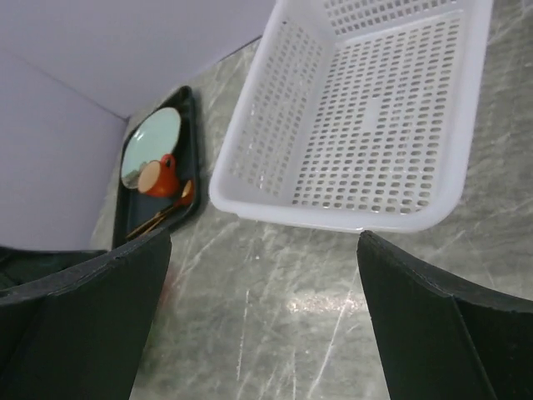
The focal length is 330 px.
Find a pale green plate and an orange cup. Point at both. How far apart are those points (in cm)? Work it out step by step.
Pale green plate: pixel (151, 147), depth ≈ 72.2 cm
Orange cup: pixel (159, 177), depth ≈ 57.3 cm
Offset in the image plane ≈ 10.2 cm
Depth offset = 72.2 − 57.3 = 14.9 cm
Distance = √(offset in the image plane² + depth offset²) = √(10.2² + 14.9²) = 18.1 cm
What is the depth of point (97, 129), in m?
0.871
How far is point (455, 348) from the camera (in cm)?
7.0
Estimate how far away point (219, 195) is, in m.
0.371
